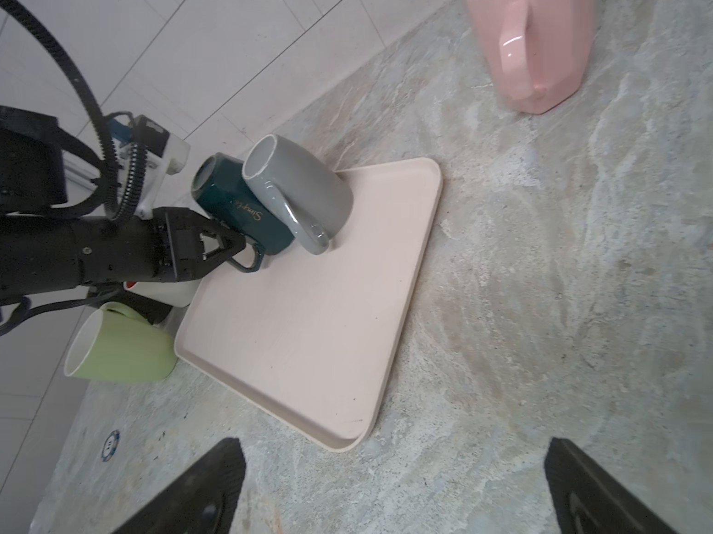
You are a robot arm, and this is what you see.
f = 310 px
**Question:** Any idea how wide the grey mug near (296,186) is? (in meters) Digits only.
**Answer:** 0.074

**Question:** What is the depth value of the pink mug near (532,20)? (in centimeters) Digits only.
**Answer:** 19.8

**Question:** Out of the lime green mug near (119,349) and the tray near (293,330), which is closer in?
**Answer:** tray

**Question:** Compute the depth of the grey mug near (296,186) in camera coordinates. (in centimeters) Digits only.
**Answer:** 31.5

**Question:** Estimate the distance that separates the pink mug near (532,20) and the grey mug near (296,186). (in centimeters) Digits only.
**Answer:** 23.1

